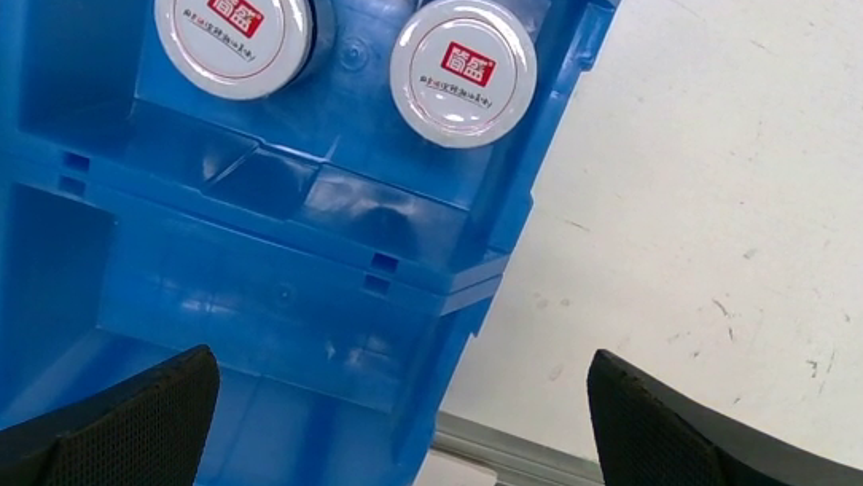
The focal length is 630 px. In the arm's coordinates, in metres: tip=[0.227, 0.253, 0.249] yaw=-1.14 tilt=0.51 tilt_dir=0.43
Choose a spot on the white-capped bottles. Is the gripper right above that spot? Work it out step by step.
White-capped bottles: pixel (231, 16)
Spot straight below the gripper: (418, 175)
Error right in the image ≈ -0.073 m
Error up in the image ≈ 0.083 m
Image right, in the arm's axes = (cos(yaw), sin(yaw)) = (cos(-1.14), sin(-1.14)) = (0.418, -0.909)
Image up, in the arm's axes = (-sin(yaw), cos(yaw)) = (0.909, 0.418)
Move = error right × image right + error up × image up = -0.073 × (0.418, -0.909) + 0.083 × (0.909, 0.418) = (0.045, 0.101) m
Target = tip + move = (0.227, 0.253) + (0.045, 0.101) = (0.272, 0.354) m
Distance to move = √(0.045² + 0.101²) = 0.111 m
Lined up (within 0.02 m)? 0.111 ≥ 0.02, so no
